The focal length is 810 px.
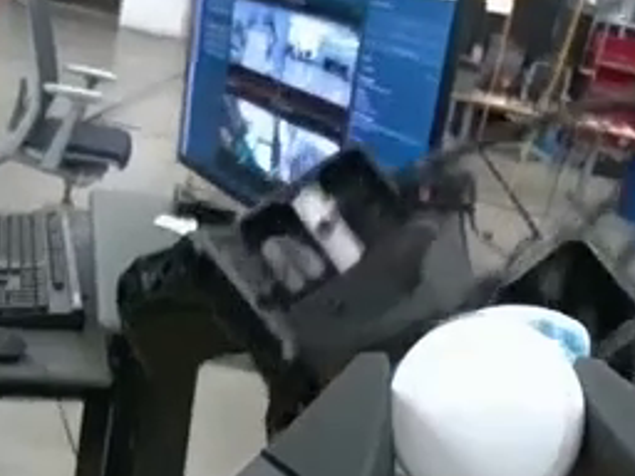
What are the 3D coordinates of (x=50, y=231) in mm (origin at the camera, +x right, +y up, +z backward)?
(-474, 10, -1503)

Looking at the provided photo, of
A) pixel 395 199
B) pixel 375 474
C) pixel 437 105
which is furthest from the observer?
pixel 437 105

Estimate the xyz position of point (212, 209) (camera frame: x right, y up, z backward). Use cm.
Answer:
(-19.9, 5.4, -159.6)

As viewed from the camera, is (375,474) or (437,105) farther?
(437,105)

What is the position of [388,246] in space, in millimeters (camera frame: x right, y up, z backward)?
(27, -3, -293)

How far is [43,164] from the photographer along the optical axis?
3487mm

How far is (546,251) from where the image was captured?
0.983 feet

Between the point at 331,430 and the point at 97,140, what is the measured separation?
375.8cm

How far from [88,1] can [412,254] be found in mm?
6020

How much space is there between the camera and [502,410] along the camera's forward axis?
9.1cm

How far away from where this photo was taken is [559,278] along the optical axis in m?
0.296

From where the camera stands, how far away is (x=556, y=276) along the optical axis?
0.296 m

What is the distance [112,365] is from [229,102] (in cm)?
49.1

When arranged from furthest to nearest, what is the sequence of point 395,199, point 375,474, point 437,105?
point 437,105 > point 395,199 > point 375,474

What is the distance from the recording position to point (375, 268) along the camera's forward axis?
0.289 metres

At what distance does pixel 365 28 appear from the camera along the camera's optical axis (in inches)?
42.03

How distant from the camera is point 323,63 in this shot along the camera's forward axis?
115.4cm

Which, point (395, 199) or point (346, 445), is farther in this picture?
point (395, 199)

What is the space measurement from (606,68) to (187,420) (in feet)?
19.109

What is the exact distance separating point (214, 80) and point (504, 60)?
5.052m

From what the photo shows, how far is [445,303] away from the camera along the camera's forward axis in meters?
0.276
